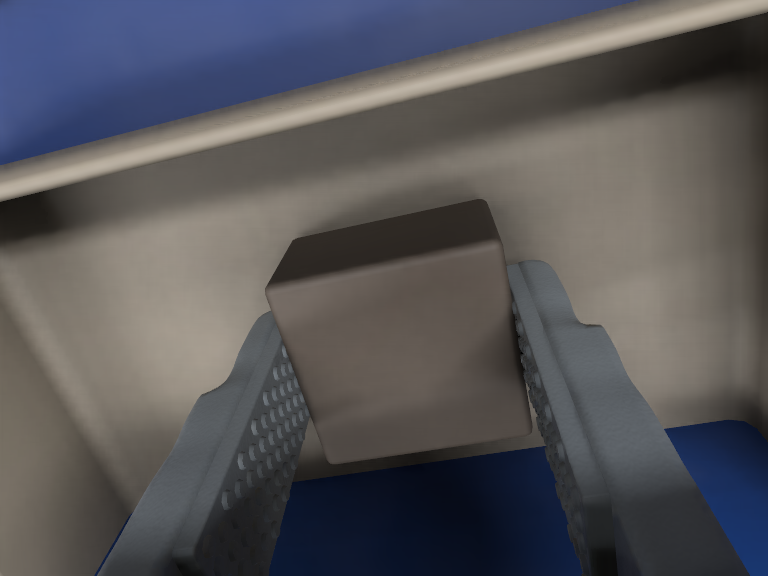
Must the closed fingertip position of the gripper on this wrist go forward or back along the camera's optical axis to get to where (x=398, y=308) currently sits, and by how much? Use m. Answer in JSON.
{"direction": "back", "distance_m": 0.032}

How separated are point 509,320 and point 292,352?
0.154ft

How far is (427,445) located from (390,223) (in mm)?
53

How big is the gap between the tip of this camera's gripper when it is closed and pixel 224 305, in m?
0.050

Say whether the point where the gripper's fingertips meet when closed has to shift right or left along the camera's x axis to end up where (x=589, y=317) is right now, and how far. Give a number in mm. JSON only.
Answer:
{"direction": "right", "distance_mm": 49}

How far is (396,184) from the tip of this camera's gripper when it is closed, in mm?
32

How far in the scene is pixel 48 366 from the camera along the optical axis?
0.161 metres

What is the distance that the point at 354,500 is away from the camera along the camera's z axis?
0.544 ft

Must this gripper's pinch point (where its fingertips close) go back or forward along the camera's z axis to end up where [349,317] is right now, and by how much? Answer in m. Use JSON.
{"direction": "back", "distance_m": 0.030}

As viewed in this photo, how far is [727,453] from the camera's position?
0.149 meters

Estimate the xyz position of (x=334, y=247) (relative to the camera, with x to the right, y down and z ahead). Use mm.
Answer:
(-11, -9, 126)

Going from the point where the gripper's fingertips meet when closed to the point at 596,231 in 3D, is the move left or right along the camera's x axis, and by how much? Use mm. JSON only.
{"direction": "right", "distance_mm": 46}

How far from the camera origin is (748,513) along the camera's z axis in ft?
0.433

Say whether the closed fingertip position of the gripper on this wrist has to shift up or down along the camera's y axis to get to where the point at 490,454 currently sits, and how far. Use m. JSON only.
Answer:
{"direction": "down", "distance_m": 0.046}

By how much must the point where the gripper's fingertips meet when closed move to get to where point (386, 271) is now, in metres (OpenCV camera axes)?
(-0.006, -0.008, -0.035)

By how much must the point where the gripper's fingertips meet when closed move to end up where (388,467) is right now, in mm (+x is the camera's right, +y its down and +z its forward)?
(-5, 52, 28)

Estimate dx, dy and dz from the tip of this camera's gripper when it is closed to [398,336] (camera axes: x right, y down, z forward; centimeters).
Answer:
(-0.3, 0.5, -2.9)

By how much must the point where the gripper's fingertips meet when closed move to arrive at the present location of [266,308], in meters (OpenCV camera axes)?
(-0.038, 0.001, 0.006)

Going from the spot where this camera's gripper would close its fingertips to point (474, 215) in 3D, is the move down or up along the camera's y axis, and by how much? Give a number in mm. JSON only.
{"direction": "up", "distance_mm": 21}

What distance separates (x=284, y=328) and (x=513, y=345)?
0.160 ft
